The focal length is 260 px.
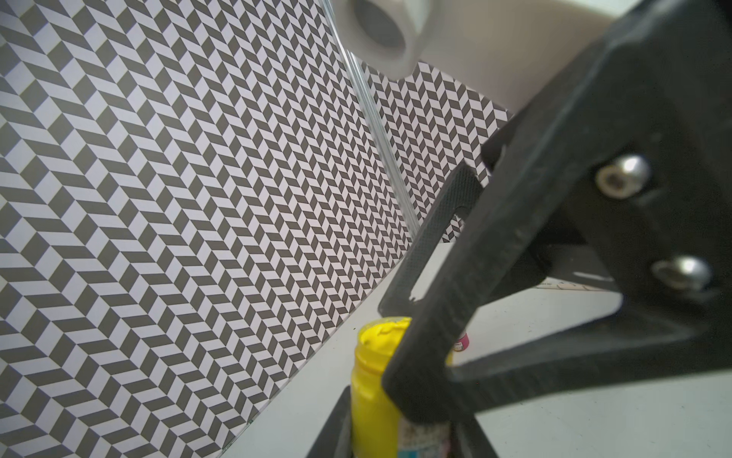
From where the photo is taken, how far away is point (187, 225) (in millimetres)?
436

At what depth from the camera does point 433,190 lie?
77.2 centimetres

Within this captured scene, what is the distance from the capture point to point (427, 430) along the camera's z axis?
73 mm

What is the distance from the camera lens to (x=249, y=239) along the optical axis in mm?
508

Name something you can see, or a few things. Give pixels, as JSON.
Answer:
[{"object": "small yellow paint jar", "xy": [372, 396]}]

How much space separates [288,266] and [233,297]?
0.392 feet

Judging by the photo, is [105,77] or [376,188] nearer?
[105,77]

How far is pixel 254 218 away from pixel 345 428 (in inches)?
20.57

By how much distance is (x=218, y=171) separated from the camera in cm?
47.1

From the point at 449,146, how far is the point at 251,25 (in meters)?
0.50

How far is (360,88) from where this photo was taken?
2.350 ft

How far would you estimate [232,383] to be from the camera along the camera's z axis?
47.8 centimetres

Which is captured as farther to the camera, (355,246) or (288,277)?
(355,246)

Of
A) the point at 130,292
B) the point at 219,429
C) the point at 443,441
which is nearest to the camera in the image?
the point at 443,441

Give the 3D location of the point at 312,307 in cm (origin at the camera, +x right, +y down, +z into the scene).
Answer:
(-18.0, 13.6, 60.6)

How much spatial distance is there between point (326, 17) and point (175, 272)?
0.66m

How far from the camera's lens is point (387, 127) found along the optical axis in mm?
758

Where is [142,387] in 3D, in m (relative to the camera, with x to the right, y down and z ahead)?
(-0.378, 0.201, 0.391)
